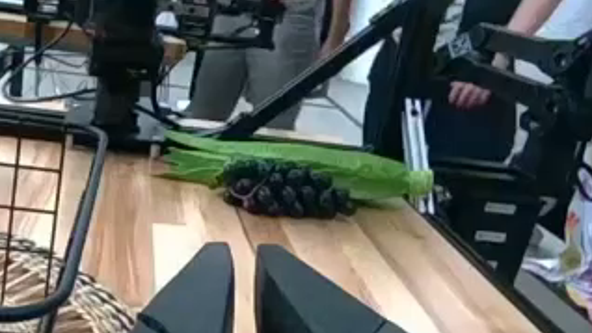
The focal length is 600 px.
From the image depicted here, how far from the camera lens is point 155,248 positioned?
51.6cm

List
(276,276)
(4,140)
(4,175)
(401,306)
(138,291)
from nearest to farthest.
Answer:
1. (276,276)
2. (138,291)
3. (401,306)
4. (4,175)
5. (4,140)

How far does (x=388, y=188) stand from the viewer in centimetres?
71.2

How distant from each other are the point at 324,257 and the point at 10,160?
354 mm

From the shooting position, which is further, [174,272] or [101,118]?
[101,118]

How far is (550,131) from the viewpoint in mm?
886

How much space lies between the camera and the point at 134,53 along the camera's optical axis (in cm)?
69.9

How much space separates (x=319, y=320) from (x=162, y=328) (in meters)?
0.02

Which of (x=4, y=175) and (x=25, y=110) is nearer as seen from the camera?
(x=4, y=175)

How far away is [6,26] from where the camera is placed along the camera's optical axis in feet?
5.27

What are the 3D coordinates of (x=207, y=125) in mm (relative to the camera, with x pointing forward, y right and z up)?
(800, -120, 55)

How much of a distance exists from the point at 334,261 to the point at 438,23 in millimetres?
365

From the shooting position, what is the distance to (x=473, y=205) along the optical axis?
0.88 metres

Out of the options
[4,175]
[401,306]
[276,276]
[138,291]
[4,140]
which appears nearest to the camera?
[276,276]

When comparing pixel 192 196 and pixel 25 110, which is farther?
pixel 25 110

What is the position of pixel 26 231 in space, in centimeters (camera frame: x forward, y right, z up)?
(48.7, -23.0, -5.6)

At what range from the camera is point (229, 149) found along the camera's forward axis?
0.69 metres

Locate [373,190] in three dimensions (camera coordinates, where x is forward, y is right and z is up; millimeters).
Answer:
(710, 84, -28)

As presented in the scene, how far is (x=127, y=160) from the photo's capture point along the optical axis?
697 mm

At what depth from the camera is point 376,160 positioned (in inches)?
28.36

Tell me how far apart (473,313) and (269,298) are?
0.48 metres

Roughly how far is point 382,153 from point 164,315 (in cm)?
76.4

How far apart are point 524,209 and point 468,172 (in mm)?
99
